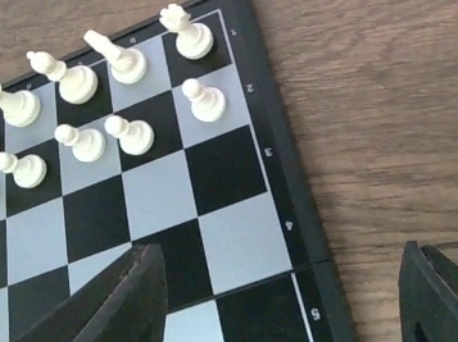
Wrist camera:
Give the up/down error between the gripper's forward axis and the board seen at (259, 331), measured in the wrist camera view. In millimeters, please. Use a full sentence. Aligning the fingers with the board, as seen in the wrist camera, takes a vertical move of 83mm down.
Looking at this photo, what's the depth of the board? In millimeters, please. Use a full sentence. Measured from the camera, the board is 182mm away.
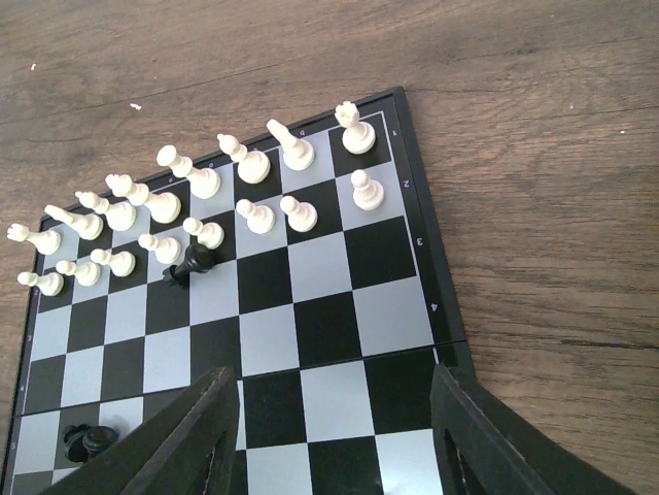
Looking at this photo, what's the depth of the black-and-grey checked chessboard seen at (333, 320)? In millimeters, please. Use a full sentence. Measured from the camera, the black-and-grey checked chessboard is 194mm away.
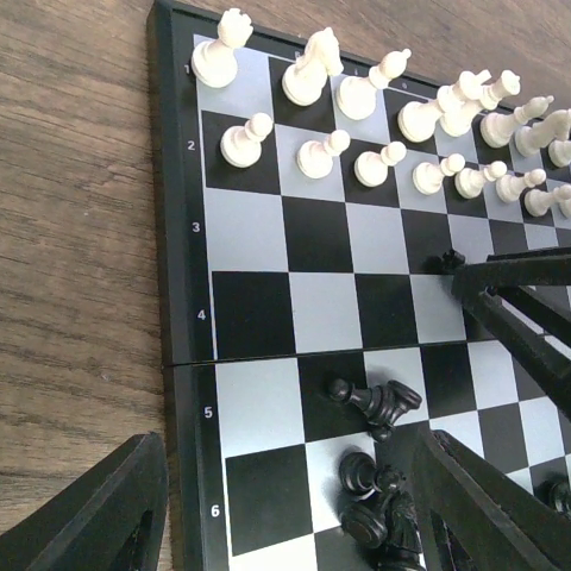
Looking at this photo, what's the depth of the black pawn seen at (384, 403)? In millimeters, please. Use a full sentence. Measured from the camera, the black pawn seen at (384, 403) is 175mm away.
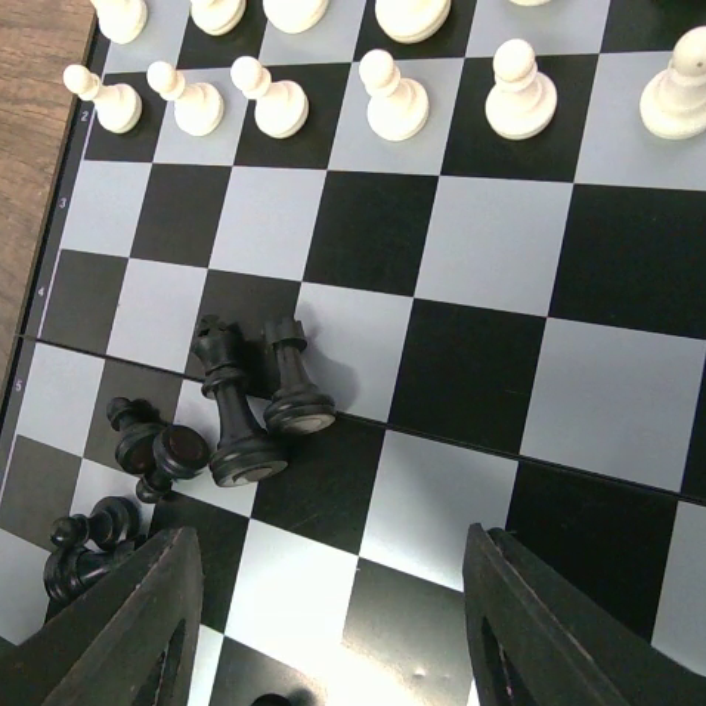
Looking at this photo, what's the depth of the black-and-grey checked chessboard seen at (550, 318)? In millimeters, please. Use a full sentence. Measured from the camera, the black-and-grey checked chessboard is 130mm away.
